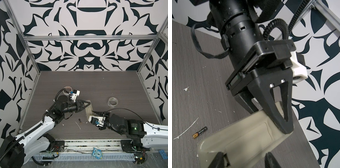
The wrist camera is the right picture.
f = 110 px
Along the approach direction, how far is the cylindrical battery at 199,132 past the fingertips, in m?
Approx. 0.166 meters
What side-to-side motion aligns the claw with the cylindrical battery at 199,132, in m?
0.123 meters left
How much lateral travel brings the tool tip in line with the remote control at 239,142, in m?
0.004 meters left
